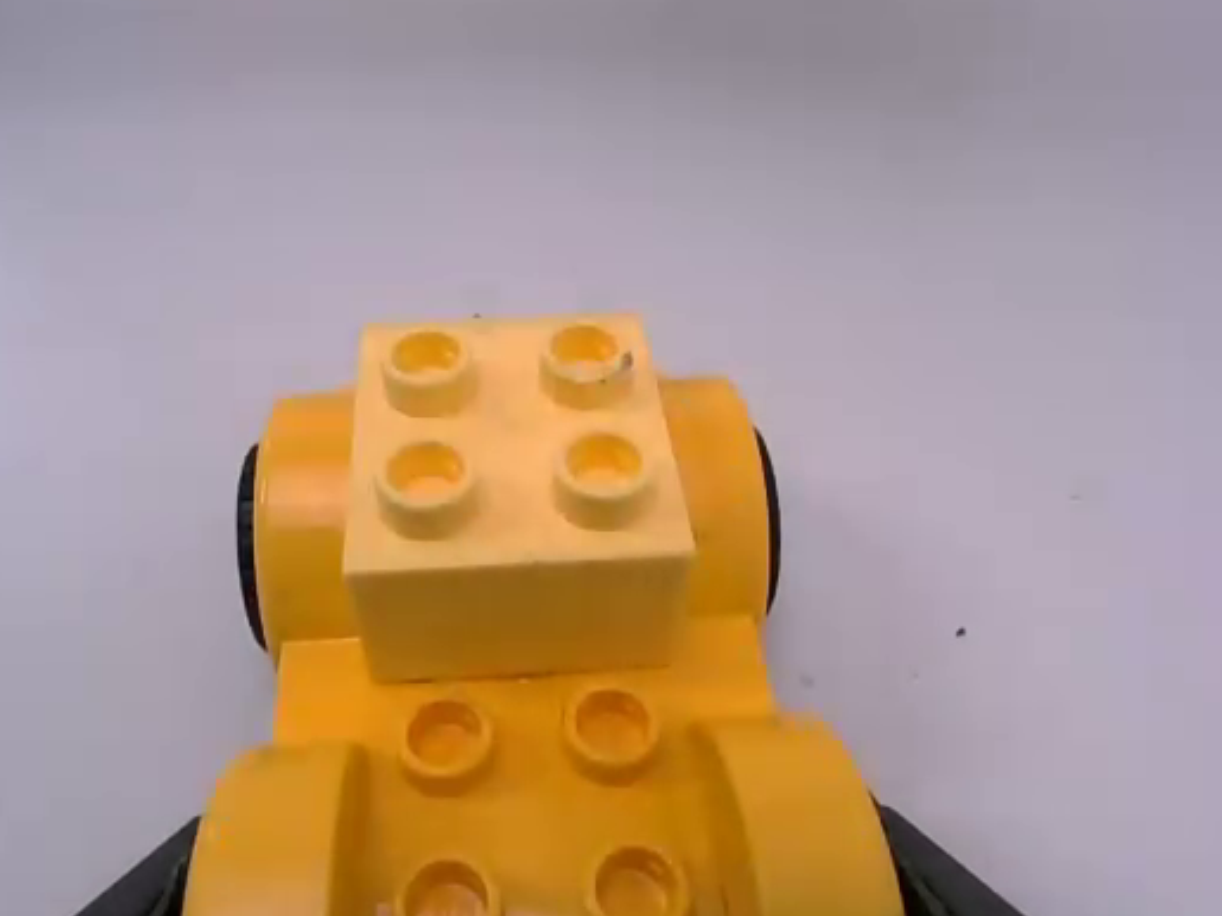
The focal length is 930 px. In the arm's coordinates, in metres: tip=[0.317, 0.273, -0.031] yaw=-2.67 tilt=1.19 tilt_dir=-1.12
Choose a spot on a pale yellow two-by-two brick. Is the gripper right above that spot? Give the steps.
Pale yellow two-by-two brick: pixel (520, 539)
Going straight down, the gripper lands at: (548, 864)
Error right in the image ~ -0.003 m
Error up in the image ~ 0.016 m
Image right, in the arm's axes = (cos(yaw), sin(yaw)) = (cos(-2.67), sin(-2.67)) = (-0.891, -0.454)
Image up, in the arm's axes = (-sin(yaw), cos(yaw)) = (0.454, -0.891)
Move = error right * image right + error up * image up = -0.003 * (-0.891, -0.454) + 0.016 * (0.454, -0.891) = (0.010, -0.013) m
Target = tip + move = (0.317, 0.273) + (0.010, -0.013) = (0.327, 0.260) m
Length of the move = sqrt(0.010**2 + (-0.013)**2) = 0.016 m
Lined up (within 0.02 m)? 0.016 < 0.02, so yes
